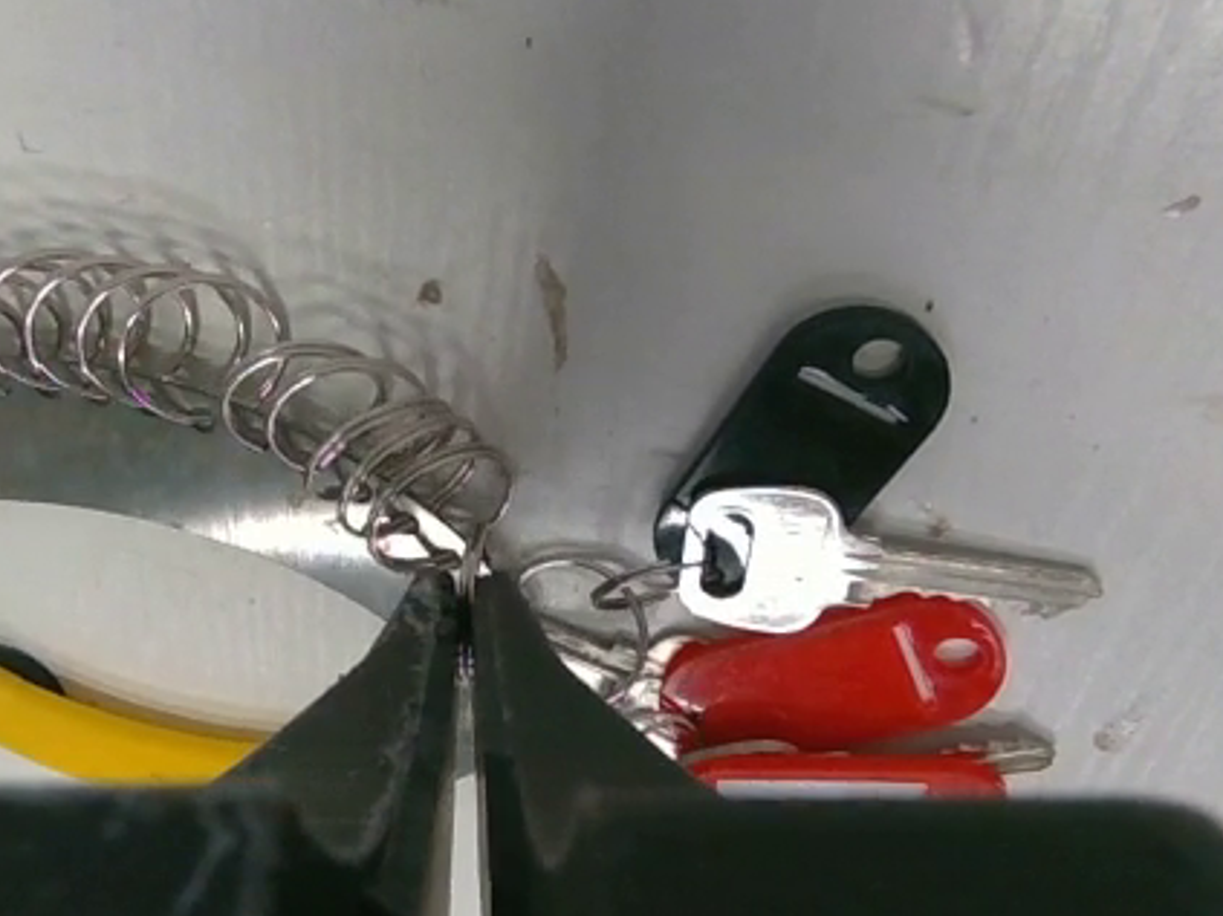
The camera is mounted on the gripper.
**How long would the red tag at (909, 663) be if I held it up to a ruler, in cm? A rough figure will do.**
5 cm

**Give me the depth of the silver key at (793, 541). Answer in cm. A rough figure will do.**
15 cm

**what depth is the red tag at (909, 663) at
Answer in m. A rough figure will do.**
0.16 m

